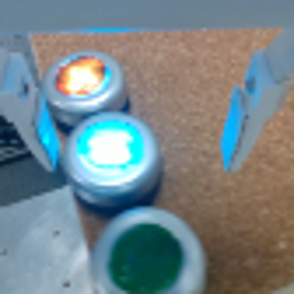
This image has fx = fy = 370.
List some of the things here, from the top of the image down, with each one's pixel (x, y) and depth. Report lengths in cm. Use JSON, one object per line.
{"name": "round silver button light", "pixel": [78, 85], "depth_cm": 28.8}
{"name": "round silver button light", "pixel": [113, 159], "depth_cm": 24.7}
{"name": "perforated metal plate", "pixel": [43, 250], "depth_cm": 70.9}
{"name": "round silver button light", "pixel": [145, 250], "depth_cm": 21.7}

